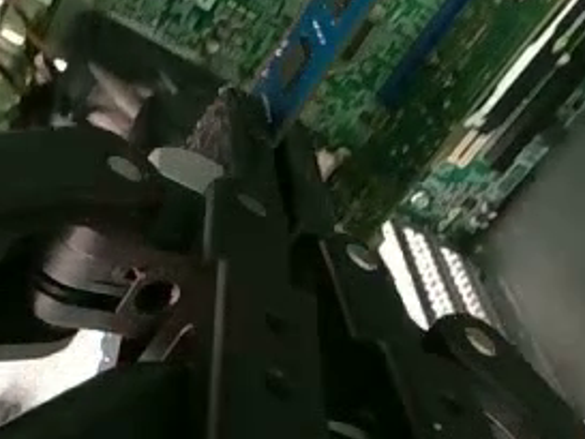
Depth to the spot at (283, 84), please.
16.7 cm.
Report the depth value at the spot at (431, 330).
12.6 cm.
Can you tell how far the spot at (579, 234) is from the camera?
36.3 cm.
At what distance from the camera does the spot at (118, 437) appear?
7.9 cm.
Could you figure out which of the spot at (157, 410) and the spot at (148, 91) is farther away?
The spot at (148, 91).
